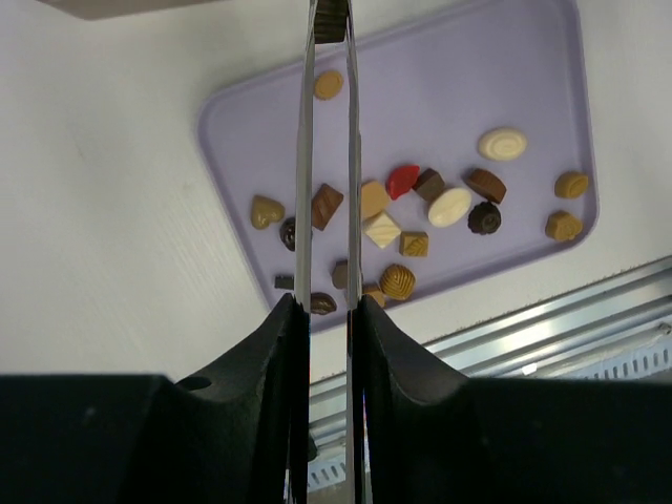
Counting only the direction the gripper points, the brown chocolate @ (484,183) is ahead of the jaw tips by 6.9 in.
The off-center distance of the lilac tray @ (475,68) from the gripper centerline is 4.5 in to the right.
In the gripper's forward direction, the gap from the tips to the lilac tray measures 9.4 in.
The sideways correction needed to align the end effector with the brown chocolate @ (484,183) is 4.9 in to the right.
